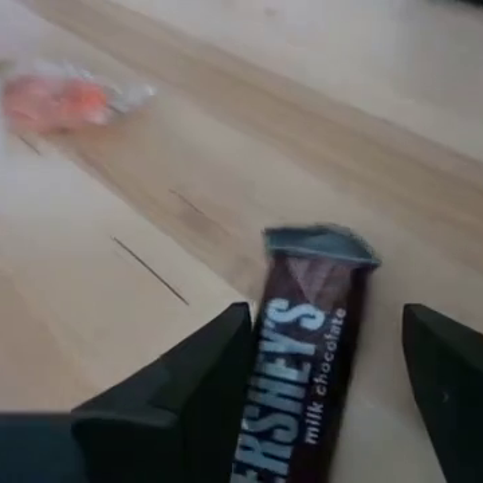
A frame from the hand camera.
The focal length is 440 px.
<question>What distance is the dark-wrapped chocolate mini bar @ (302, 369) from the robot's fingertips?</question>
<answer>~1.5 centimeters.</answer>
